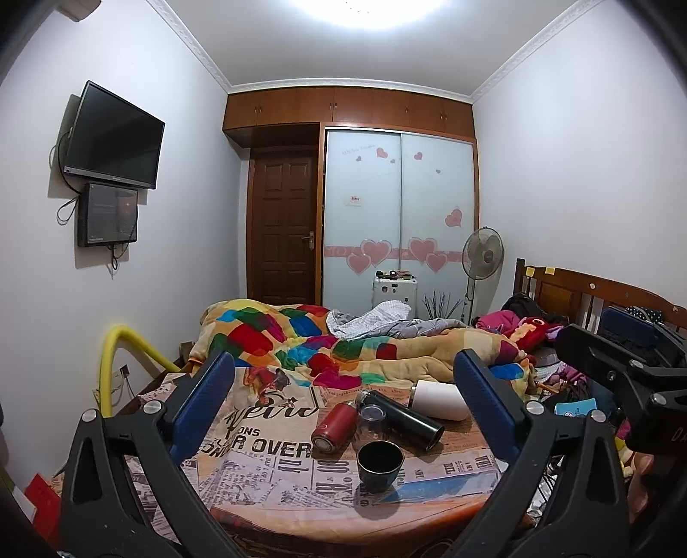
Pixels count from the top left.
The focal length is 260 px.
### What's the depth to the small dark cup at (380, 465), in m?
Approximately 0.361 m.

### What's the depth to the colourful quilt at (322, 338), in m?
Approximately 1.120 m.

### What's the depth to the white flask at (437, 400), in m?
Approximately 0.505 m.

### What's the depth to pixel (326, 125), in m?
Approximately 2.193 m.

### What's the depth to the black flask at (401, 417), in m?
Approximately 0.471 m.

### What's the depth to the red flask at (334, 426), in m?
Approximately 0.450 m.

